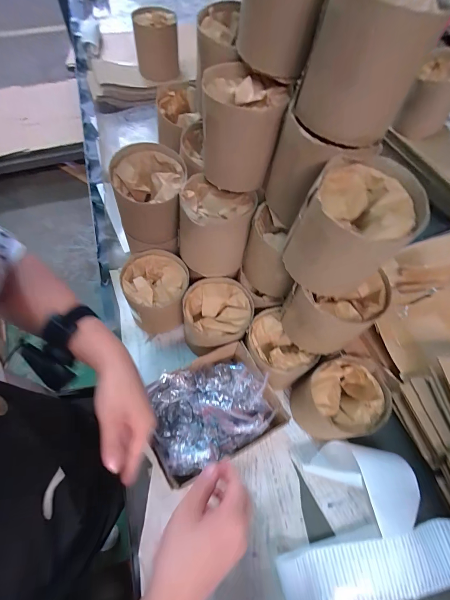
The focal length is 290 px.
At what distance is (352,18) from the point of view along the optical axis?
1.121 feet

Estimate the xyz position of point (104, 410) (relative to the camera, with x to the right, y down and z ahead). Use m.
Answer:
(-0.138, 0.128, 0.308)

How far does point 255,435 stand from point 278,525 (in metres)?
0.155

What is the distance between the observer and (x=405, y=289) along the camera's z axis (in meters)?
0.553

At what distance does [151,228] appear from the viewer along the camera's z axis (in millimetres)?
516

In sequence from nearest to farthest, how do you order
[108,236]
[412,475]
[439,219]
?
[412,475]
[108,236]
[439,219]

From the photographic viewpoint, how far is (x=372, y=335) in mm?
551

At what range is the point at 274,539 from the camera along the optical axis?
0.400m

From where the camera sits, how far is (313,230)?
343 mm

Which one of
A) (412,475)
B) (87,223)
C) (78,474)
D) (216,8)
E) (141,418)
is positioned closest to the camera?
(78,474)

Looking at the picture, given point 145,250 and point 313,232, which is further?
point 145,250

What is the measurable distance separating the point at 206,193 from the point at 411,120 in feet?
1.867

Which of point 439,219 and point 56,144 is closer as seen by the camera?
point 439,219

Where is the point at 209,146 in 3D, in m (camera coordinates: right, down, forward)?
(-0.027, -0.228, 0.481)

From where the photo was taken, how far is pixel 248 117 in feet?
1.356

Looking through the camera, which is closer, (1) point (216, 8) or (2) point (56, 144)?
(1) point (216, 8)

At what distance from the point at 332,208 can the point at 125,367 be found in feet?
0.937

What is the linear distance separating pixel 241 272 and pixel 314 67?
27.2cm

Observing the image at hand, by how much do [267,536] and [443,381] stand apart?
375 millimetres

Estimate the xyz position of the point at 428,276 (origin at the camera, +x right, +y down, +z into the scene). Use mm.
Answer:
(362, -34, 551)

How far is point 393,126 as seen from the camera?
777mm

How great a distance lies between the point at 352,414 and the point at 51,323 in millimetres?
434

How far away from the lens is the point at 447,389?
46.7cm
